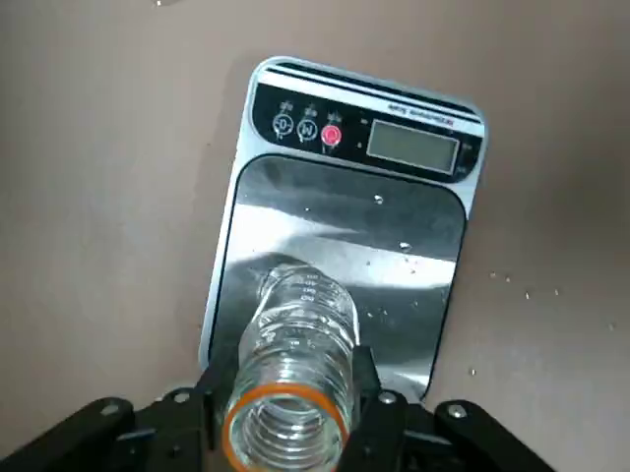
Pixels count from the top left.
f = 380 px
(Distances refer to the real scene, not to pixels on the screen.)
**Question:** Length of the straight line joining pixel x=55, y=44 and pixel x=71, y=51?
**Answer:** Approximately 0.009 m.

**Question:** What distance separates pixel x=596, y=431 from the camera?
**Answer:** Somewhere near 0.281 m.

**Question:** Of pixel x=330, y=290 and pixel x=84, y=453, which lies nearer to the camera?
**Answer:** Should be pixel x=84, y=453.

